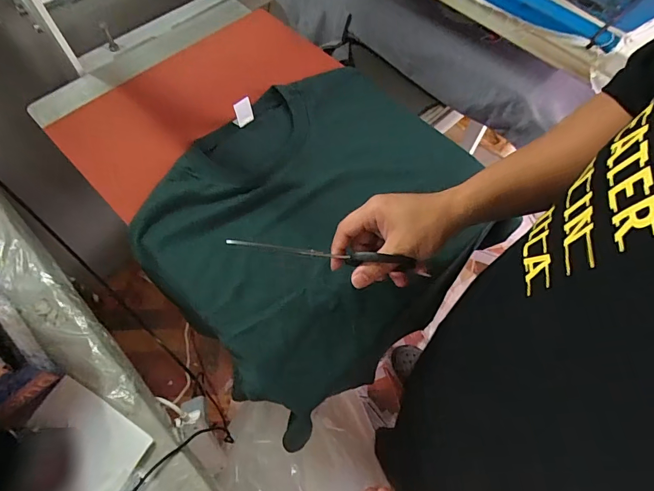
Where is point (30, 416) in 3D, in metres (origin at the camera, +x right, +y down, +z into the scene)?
(-0.373, 0.214, 0.494)

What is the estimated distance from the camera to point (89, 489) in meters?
0.468

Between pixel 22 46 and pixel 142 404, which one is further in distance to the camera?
pixel 22 46

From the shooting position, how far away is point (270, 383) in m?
0.415

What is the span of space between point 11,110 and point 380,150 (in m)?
0.802

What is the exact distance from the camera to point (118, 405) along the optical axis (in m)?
0.502

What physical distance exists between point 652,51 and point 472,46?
0.338 metres

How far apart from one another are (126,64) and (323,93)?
0.341 metres

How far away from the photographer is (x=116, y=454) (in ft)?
1.568

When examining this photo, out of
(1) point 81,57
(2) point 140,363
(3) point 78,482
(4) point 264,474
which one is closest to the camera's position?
(3) point 78,482

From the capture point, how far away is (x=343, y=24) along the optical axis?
0.728m

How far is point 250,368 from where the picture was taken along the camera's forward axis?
417 millimetres

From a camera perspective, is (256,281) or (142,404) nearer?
(256,281)

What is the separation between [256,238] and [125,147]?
235 millimetres

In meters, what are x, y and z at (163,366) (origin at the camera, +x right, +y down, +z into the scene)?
(-0.525, 0.387, 1.260)

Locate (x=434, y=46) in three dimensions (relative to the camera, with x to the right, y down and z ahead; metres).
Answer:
(0.184, -0.340, 0.670)

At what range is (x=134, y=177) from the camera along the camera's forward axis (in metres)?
0.531

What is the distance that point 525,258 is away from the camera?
0.994 ft

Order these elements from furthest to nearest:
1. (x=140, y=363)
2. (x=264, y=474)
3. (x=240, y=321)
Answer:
1. (x=140, y=363)
2. (x=264, y=474)
3. (x=240, y=321)

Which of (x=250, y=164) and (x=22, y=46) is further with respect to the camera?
(x=22, y=46)

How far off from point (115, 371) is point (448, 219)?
0.469 m

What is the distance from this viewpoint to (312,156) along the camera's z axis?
0.528 metres

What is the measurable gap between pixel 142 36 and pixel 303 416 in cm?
80.5
